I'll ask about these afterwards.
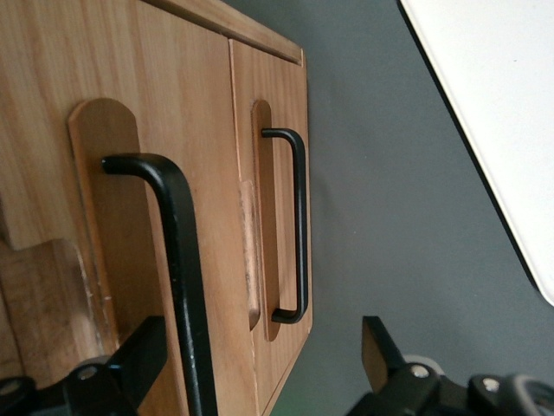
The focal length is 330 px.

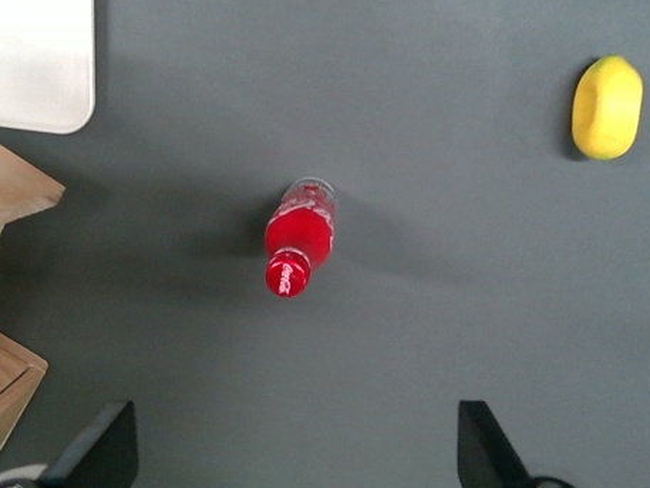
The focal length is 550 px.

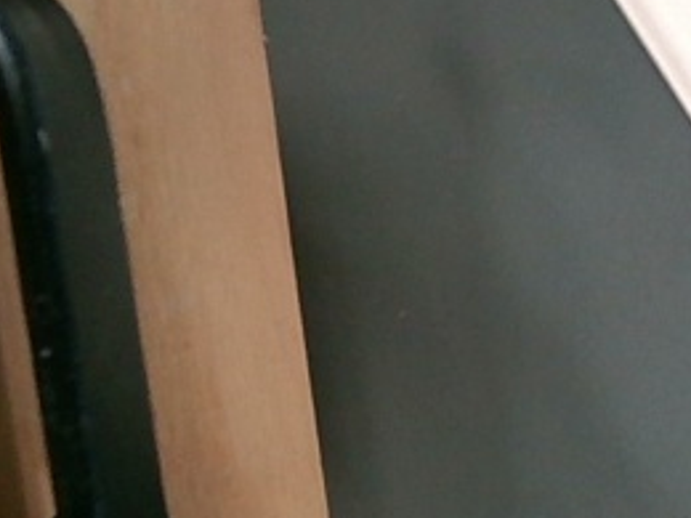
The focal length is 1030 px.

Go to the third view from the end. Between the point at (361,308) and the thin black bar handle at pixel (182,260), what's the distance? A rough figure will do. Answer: About 338mm
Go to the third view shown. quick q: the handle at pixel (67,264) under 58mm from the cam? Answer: No
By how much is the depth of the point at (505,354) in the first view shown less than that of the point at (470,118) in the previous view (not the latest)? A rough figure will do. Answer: 132mm
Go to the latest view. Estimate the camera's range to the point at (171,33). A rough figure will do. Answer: About 221mm
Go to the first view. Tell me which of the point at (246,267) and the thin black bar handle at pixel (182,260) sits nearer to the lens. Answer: The thin black bar handle at pixel (182,260)
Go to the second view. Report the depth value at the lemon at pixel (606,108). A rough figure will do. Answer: About 442mm
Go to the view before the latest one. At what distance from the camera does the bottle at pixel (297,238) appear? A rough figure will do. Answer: About 389mm
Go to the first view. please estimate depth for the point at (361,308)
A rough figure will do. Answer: About 419mm
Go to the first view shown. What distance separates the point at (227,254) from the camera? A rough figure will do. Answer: About 232mm
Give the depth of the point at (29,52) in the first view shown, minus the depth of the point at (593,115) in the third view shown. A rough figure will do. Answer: -261mm
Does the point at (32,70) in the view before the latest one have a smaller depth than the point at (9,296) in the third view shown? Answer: No
